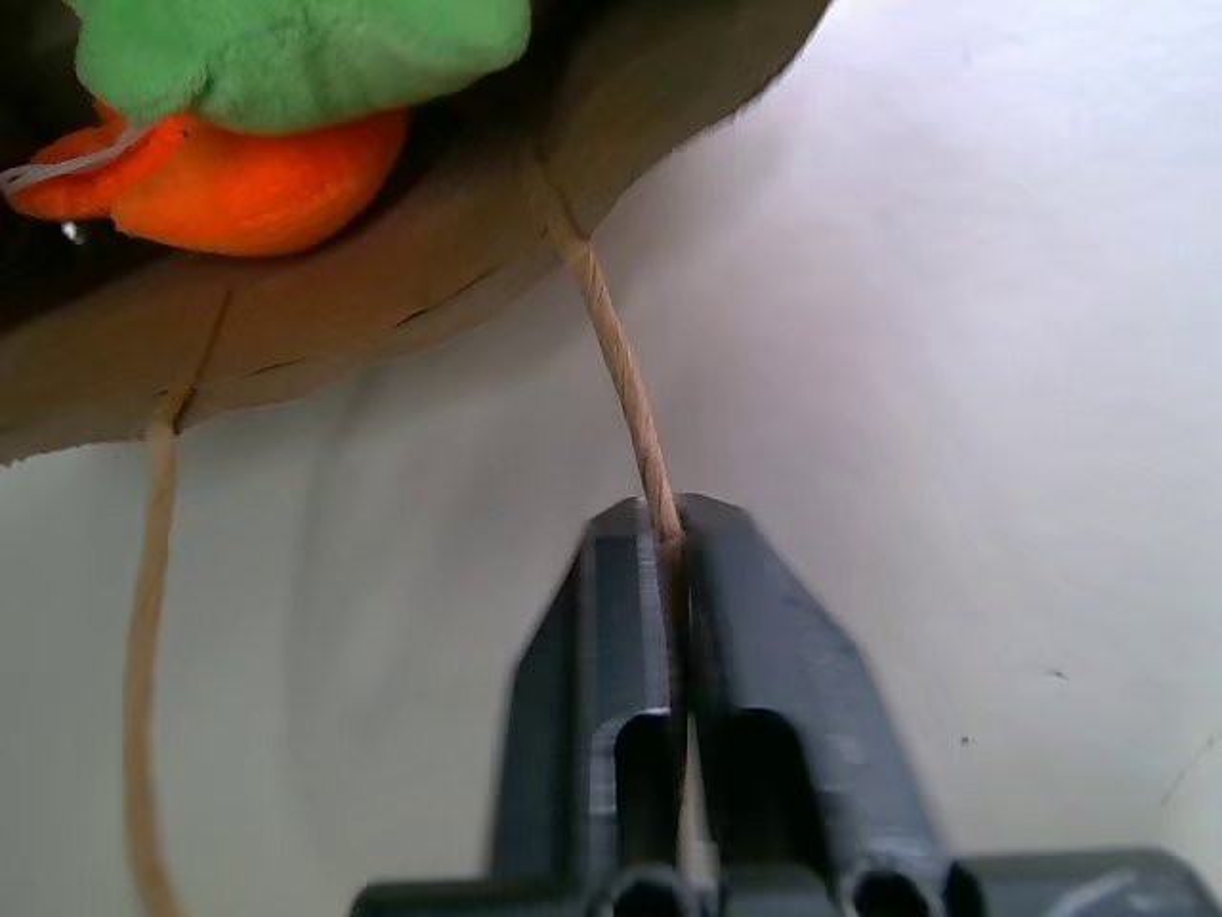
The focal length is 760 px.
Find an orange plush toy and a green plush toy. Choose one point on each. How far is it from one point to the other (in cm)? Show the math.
Orange plush toy: at (197, 186), depth ≈ 13.6 cm
Green plush toy: at (252, 65), depth ≈ 12.0 cm
Offset across the image ≈ 2.2 cm
Depth offset = 13.6 - 12.0 = 1.6 cm
Distance = √(offset across the image² + depth offset²) = √(2.2² + 1.6²) = 2.7 cm
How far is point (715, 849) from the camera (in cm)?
6.9
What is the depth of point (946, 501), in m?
0.126
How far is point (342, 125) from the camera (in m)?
0.135
